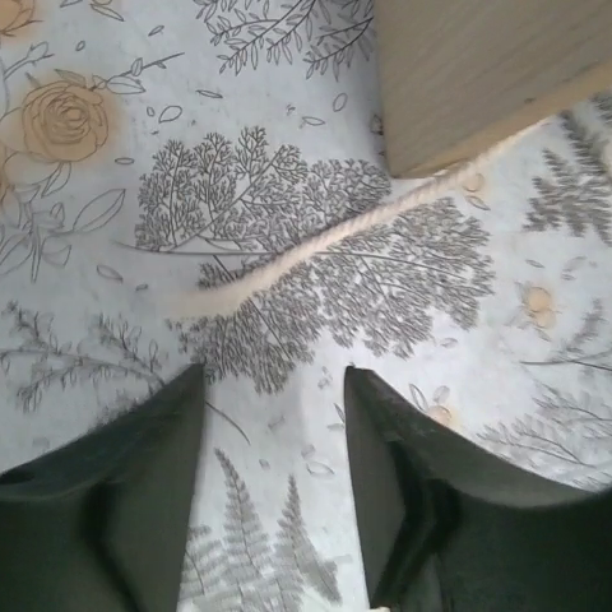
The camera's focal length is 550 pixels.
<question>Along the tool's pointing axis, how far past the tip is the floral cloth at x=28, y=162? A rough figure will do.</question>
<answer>about 3 inches</answer>
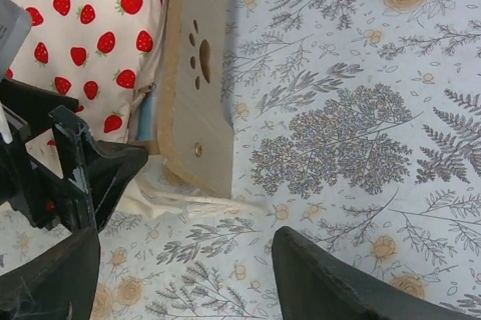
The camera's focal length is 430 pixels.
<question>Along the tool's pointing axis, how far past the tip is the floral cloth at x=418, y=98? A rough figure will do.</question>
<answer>about 9 inches</answer>
